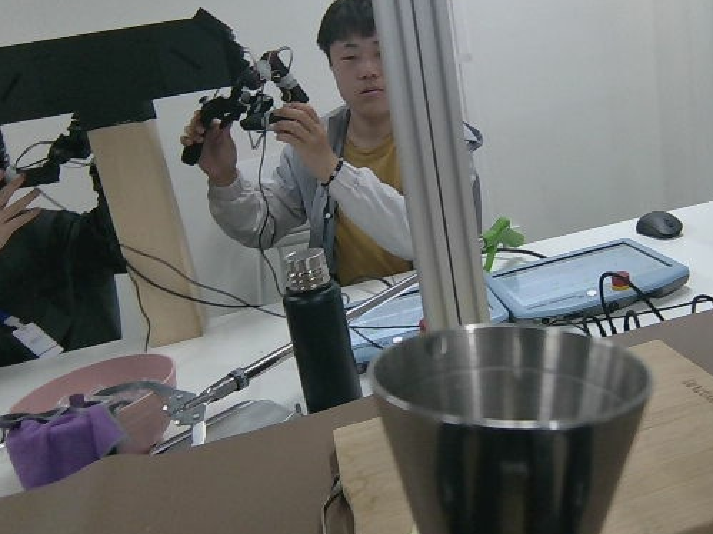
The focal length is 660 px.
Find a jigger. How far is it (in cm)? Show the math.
Position in the image: (497, 493)
Edges: (392, 451), (627, 451)
Size in pixels = 627 - 392 = 235 px
True size ~ 5.0 cm
Distance = focal length * true size / size in pixels = 660 * 5.0 / 235 = 14.0 cm
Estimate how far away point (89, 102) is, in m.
1.084
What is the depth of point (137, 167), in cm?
112.3
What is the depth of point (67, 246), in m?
1.454
